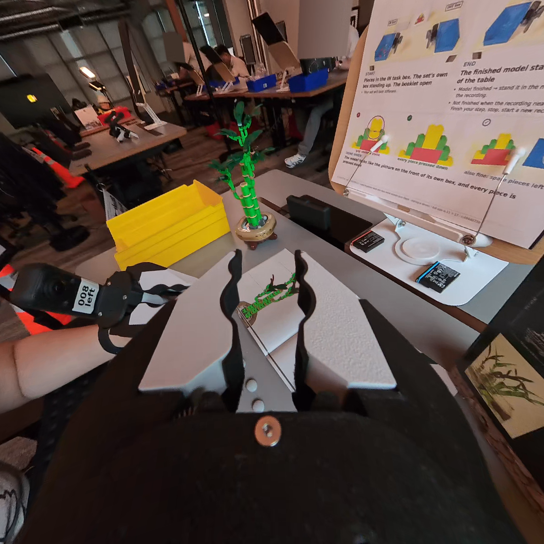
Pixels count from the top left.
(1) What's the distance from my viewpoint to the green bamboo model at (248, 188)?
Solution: 0.480m
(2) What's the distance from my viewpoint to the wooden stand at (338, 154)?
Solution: 0.407m
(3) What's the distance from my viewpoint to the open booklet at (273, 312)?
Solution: 0.416m
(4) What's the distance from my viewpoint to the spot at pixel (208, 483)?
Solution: 0.043m
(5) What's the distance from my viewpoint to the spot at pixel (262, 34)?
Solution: 1.990m
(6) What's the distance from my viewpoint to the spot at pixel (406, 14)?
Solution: 0.274m
